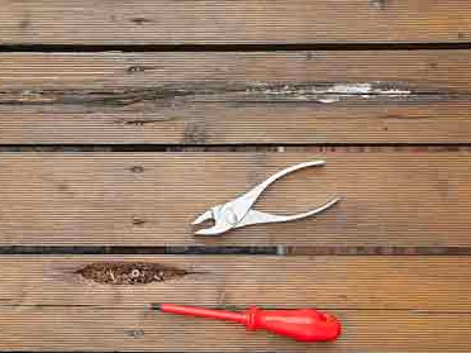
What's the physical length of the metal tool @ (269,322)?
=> 0.24 m
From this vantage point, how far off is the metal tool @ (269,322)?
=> 1.29 m
